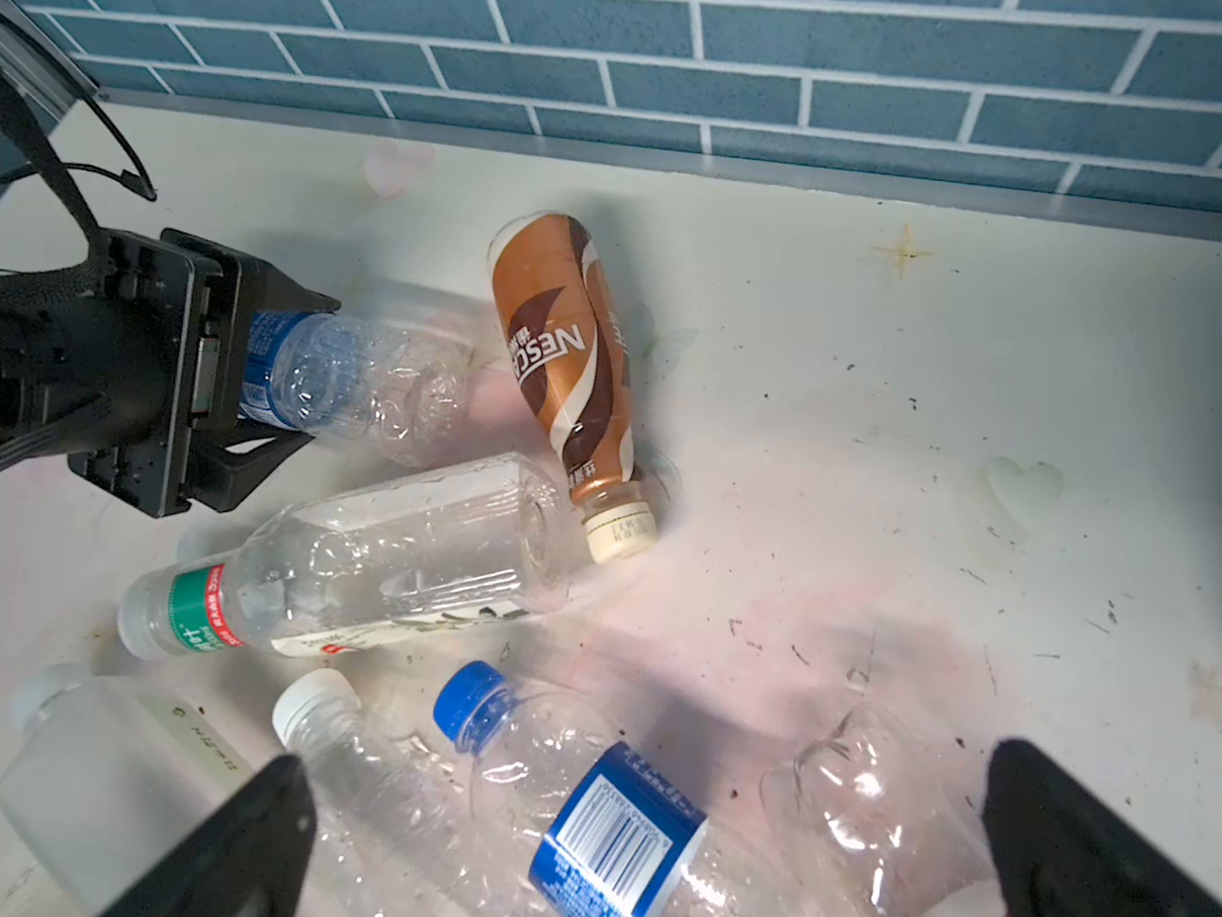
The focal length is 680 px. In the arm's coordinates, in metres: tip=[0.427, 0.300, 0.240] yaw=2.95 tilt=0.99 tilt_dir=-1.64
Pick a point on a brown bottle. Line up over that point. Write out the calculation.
Brown bottle: at (547, 276)
Spot straight below the gripper: (730, 796)
Offset right in the image ≈ -0.070 m
Offset up in the image ≈ 0.208 m
Image right, in the arm's axes = (cos(yaw), sin(yaw)) = (cos(2.95), sin(2.95)) = (-0.982, 0.190)
Image up, in the arm's axes = (-sin(yaw), cos(yaw)) = (-0.190, -0.982)
Move = offset right × image right + offset up × image up = -0.070 × (-0.982, 0.190) + 0.208 × (-0.190, -0.982) = (0.029, -0.218) m
Goal = tip + move = (0.427, 0.300) + (0.029, -0.218) = (0.456, 0.082) m
Distance to move = √(0.029² + (-0.218)²) = 0.220 m
Already lined up (within 0.02 m)? 0.220 ≥ 0.02, so no
